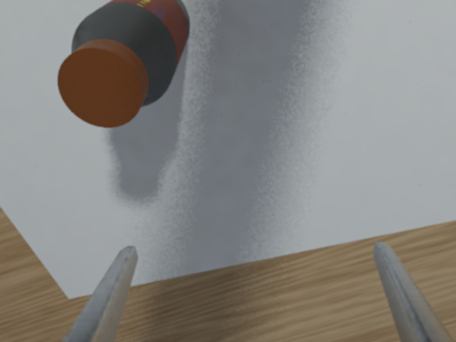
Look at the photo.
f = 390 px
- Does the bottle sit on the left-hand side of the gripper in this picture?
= yes
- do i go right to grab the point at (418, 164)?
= yes
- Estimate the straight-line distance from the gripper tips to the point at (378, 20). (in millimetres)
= 217
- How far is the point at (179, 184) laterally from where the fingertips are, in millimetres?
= 58 to the left
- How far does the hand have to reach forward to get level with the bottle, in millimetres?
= 79
